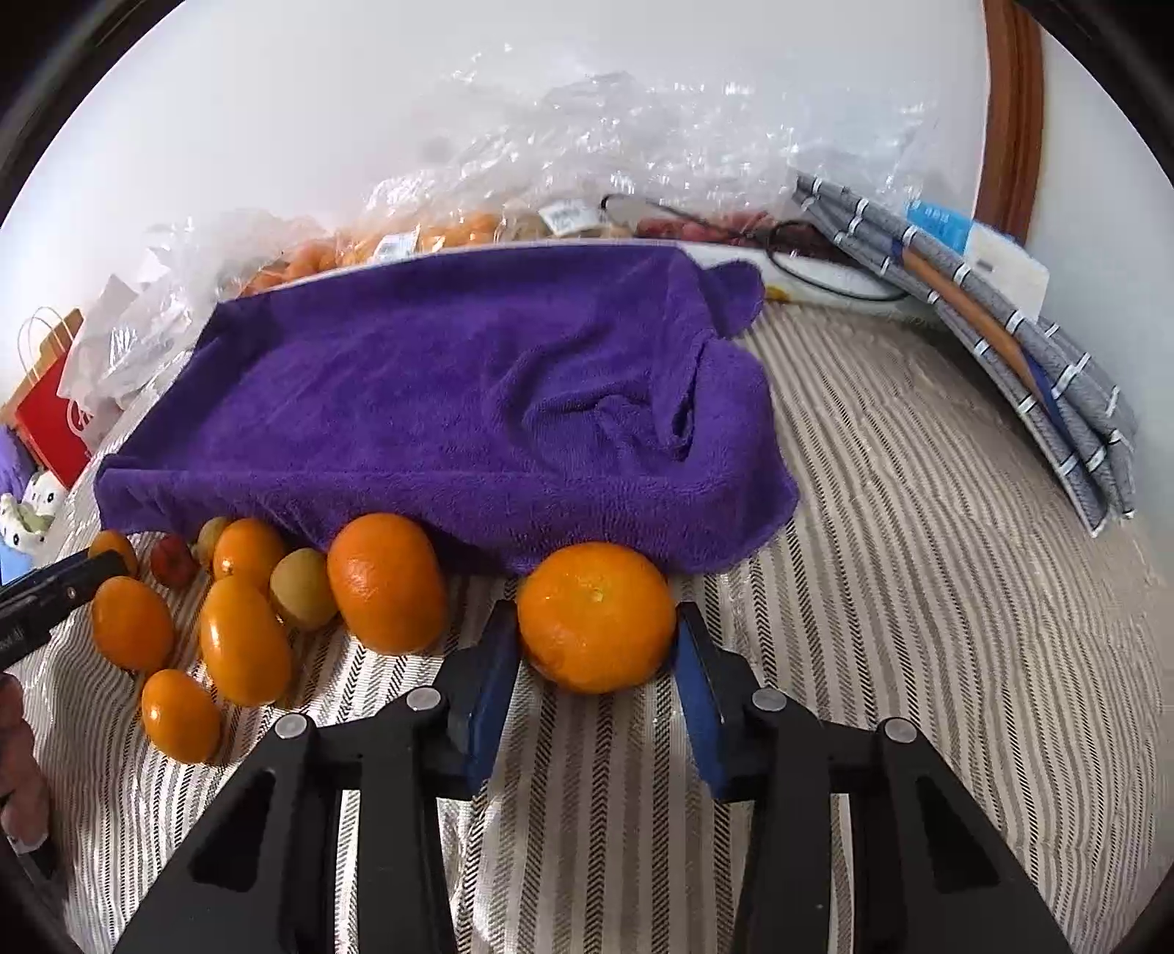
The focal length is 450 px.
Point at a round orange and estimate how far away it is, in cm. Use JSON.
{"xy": [595, 624], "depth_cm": 10.0}
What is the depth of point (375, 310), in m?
0.273
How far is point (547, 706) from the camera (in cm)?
11.5
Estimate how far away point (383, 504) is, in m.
0.124
